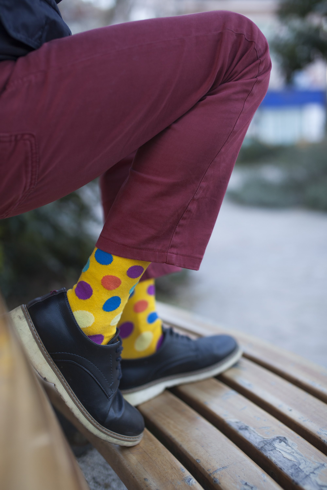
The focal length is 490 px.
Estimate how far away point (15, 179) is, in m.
0.61
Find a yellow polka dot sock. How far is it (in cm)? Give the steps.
Location: (103, 293)
Edge pixels: (87, 334), (119, 257)
Span in pixels = √((119 - 87)² + (334 - 257)²) = 83 px
True span ≈ 12.7 cm
Distance = focal length × true span / span in pixels = 490 × 12.7 / 83 = 75.0 cm
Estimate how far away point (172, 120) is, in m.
0.69
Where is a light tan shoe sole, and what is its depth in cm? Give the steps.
Location: (59, 379)
Edge pixels: (9, 313), (119, 445)
Span in pixels = √((119 - 9)² + (445 - 313)²) = 172 px
True span ≈ 25.4 cm
Distance = focal length × true span / span in pixels = 490 × 25.4 / 172 = 72.4 cm
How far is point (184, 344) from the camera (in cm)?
98.2
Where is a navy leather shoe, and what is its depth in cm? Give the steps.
Location: (78, 367)
Edge pixels: (30, 303), (134, 444)
Span in pixels = √((134 - 30)² + (444 - 303)²) = 175 px
True span ≈ 26.4 cm
Distance = focal length × true span / span in pixels = 490 × 26.4 / 175 = 73.9 cm
